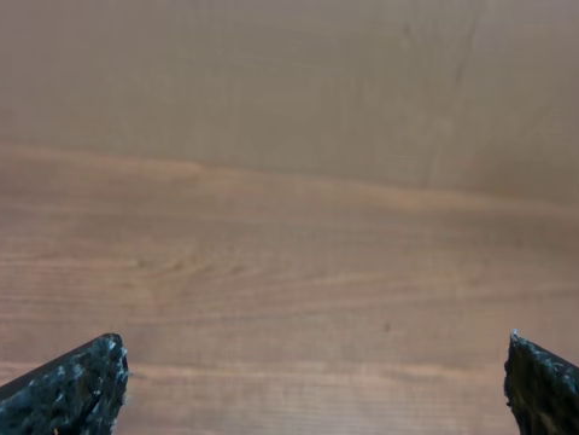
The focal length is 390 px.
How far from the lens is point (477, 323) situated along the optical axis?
0.370m

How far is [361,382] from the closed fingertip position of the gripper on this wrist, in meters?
0.227

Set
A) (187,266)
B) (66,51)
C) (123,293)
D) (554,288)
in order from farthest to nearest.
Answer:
(66,51) > (554,288) > (187,266) > (123,293)

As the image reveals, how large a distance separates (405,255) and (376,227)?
6.5 centimetres

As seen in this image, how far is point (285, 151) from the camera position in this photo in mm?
617

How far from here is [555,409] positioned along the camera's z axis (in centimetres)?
7.3

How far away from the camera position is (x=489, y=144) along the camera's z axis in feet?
2.074

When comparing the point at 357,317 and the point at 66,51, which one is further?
the point at 66,51

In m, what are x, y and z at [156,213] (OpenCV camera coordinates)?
(-0.155, -0.005, 0.472)

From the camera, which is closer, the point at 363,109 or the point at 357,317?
the point at 357,317

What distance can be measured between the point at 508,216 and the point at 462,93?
208 millimetres

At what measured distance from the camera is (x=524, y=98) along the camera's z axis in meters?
0.599

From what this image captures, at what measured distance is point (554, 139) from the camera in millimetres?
634

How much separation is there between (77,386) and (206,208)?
0.423 meters

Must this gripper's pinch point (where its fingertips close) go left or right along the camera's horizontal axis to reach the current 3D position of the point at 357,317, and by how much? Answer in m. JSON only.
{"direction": "right", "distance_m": 0.056}

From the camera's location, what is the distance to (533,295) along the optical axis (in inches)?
16.62

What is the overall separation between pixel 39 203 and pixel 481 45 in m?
0.621

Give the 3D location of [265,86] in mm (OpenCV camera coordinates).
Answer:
(-33, -189, 571)

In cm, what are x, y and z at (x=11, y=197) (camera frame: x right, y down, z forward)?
(-30.9, -2.2, 46.2)

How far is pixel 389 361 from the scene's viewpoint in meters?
0.318

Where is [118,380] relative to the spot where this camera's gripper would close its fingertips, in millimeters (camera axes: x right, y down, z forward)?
(-47, 5, 1)

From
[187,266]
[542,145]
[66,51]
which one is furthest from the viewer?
[542,145]

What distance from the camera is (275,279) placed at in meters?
0.393

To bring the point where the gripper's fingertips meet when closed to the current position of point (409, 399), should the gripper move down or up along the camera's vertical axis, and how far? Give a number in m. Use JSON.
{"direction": "down", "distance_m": 0.103}

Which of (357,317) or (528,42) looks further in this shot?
(528,42)

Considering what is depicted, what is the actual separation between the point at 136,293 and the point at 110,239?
0.298 ft

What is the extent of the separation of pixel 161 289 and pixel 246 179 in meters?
0.262
